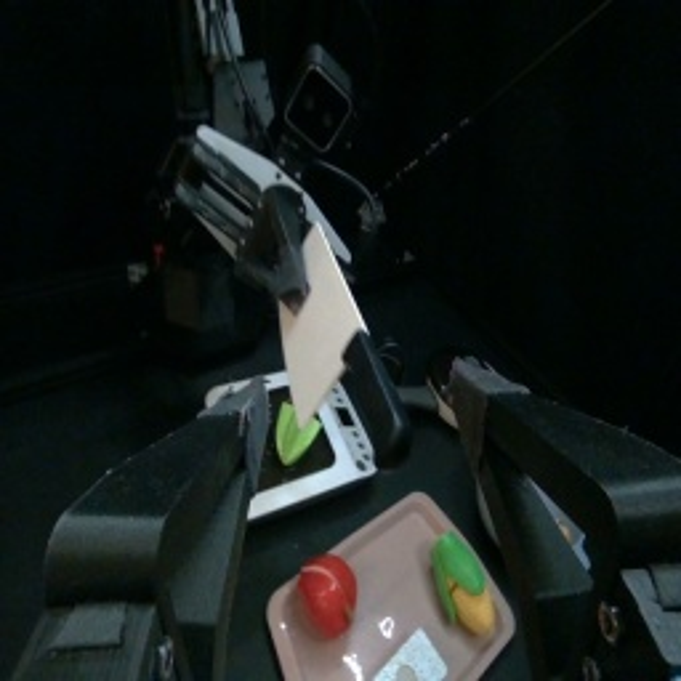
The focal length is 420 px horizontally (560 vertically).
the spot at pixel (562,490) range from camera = 8.6 centimetres
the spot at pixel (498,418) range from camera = 11.3 centimetres
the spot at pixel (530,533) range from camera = 10.9 centimetres
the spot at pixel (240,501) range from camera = 11.8 centimetres
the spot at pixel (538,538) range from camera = 10.8 centimetres
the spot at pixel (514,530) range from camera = 11.0 centimetres
